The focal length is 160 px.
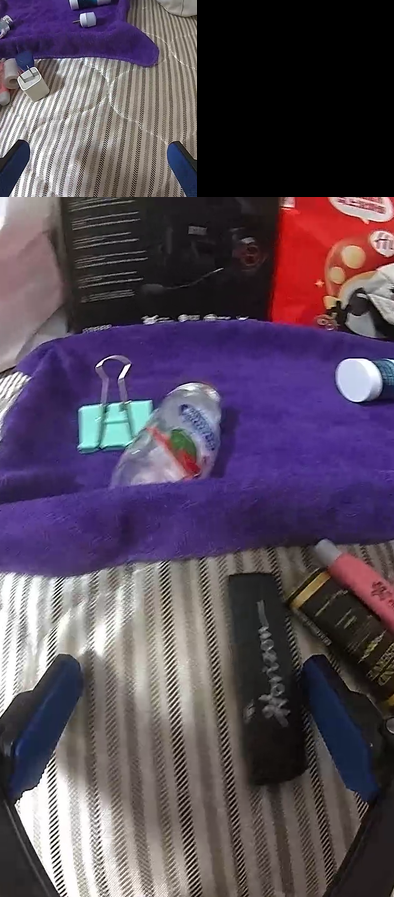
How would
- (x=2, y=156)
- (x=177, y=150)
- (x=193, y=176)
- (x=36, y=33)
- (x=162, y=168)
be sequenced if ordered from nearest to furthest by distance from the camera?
(x=193, y=176)
(x=177, y=150)
(x=162, y=168)
(x=2, y=156)
(x=36, y=33)

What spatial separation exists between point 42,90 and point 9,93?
5.9 cm

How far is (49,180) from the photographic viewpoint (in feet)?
0.453

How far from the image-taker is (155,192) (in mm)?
123

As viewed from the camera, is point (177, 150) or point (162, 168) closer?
point (177, 150)

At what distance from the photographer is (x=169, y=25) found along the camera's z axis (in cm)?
23.3

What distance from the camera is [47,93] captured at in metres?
0.188

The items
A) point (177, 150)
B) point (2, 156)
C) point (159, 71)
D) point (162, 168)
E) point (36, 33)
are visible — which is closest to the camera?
point (177, 150)

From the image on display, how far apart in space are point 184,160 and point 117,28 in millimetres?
153

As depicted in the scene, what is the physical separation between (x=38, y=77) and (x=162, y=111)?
0.139m

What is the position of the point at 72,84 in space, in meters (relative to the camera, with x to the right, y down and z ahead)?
(-0.032, -0.016, 0.191)

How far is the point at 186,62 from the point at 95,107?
0.135 meters

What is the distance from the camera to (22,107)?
0.183 m

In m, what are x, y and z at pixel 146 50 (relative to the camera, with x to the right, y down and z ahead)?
(0.058, -0.057, 0.183)

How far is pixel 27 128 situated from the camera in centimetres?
16.9

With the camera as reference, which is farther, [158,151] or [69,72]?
[69,72]

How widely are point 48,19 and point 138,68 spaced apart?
196 millimetres

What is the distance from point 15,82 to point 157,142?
0.602ft

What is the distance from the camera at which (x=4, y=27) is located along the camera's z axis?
0.251 meters

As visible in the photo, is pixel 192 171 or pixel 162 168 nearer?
pixel 192 171

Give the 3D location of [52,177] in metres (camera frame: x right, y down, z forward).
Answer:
(-0.045, 0.077, 0.139)

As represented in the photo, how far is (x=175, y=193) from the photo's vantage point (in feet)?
0.390

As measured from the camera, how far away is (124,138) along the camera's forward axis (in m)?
0.152
